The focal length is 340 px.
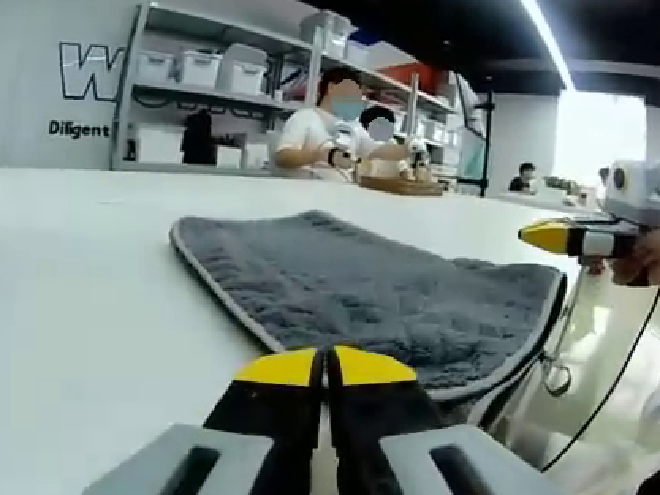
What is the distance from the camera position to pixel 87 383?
0.121 metres

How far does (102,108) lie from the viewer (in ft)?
6.878

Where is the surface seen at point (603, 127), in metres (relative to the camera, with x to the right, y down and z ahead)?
(4.534, -1.744, 3.901)

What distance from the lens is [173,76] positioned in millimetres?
2084

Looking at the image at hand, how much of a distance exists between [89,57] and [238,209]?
2.571 meters

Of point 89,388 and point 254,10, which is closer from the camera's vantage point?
point 89,388

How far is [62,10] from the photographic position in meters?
1.501

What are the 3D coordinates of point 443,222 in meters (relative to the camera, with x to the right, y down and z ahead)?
(0.264, -0.054, 0.750)

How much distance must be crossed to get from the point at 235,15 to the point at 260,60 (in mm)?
886

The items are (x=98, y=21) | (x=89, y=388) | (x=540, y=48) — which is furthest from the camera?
(x=540, y=48)

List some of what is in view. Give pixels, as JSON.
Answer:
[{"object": "towel", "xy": [379, 288]}, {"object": "white table", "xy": [16, 296]}]

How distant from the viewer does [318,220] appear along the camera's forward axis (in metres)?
0.449

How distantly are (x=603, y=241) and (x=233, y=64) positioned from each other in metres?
2.549

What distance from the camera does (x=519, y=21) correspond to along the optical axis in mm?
3005

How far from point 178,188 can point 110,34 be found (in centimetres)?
239.9

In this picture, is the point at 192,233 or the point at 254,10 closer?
the point at 192,233

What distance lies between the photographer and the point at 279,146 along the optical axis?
167.3 centimetres

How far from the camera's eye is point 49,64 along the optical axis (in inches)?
63.98
